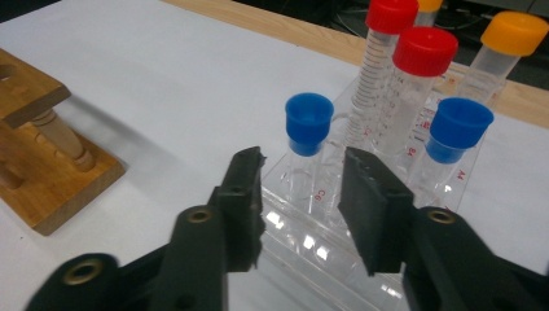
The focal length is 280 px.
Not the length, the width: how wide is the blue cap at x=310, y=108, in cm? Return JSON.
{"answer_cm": 1.4}
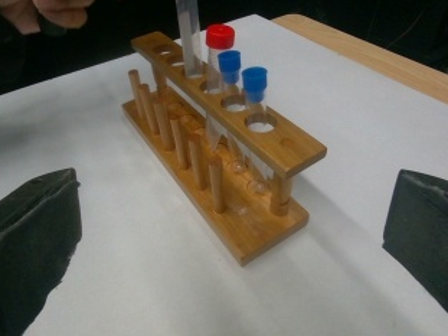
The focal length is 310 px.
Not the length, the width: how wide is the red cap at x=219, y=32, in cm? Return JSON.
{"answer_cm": 2.0}
